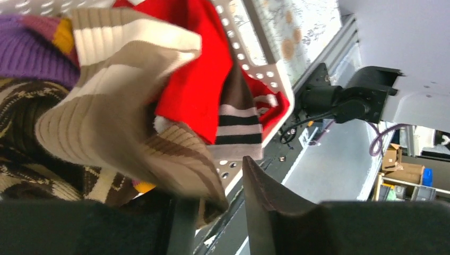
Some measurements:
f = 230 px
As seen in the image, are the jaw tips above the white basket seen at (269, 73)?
no
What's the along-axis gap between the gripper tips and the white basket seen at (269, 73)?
15.0 cm
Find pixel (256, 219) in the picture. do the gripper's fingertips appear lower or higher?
higher
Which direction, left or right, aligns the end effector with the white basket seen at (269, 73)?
right
